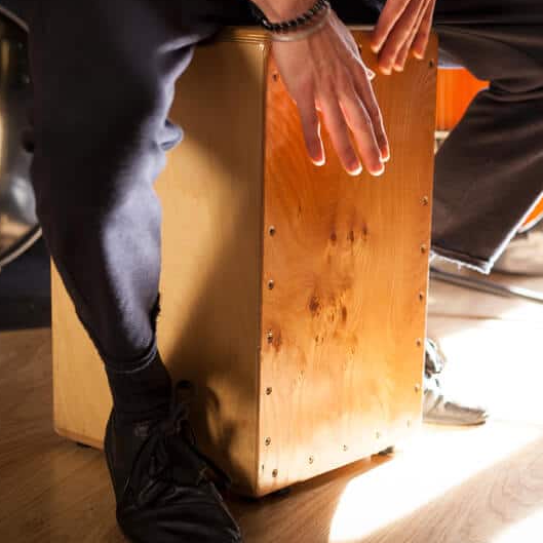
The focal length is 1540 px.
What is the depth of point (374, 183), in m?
1.83
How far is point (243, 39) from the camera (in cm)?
170.2
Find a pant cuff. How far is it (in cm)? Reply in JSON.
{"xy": [462, 259], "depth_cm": 209.7}
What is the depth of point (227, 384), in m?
1.78
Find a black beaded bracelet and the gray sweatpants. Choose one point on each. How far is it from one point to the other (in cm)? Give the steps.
Black beaded bracelet: pixel (299, 18), depth: about 165.6 cm
Gray sweatpants: pixel (176, 5), depth: about 165.3 cm
Offset across the image: about 13.3 cm
Depth offset = 165.6 - 165.3 = 0.3 cm
Distance = sqrt(offset across the image^2 + depth offset^2) = sqrt(13.3^2 + 0.3^2) = 13.3 cm
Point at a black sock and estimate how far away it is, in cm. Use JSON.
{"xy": [141, 392], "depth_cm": 170.8}
